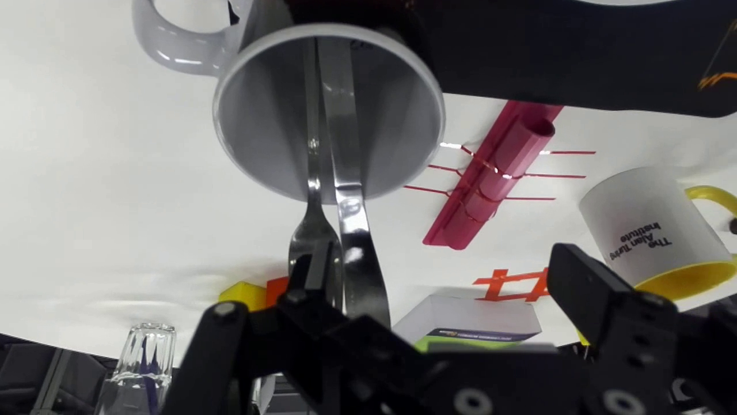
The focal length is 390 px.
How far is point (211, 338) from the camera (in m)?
0.096
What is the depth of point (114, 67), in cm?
23.5
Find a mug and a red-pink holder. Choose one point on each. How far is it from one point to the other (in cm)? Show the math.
Mug: at (253, 115), depth: about 16.6 cm
Red-pink holder: at (489, 178), depth: about 31.4 cm
Gap in the image plane: about 14.8 cm
Depth gap = 31.4 - 16.6 = 14.8 cm
Straight-line distance = sqrt(gap in the image plane^2 + depth gap^2) = sqrt(14.8^2 + 14.8^2) = 20.9 cm
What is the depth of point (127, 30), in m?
0.218
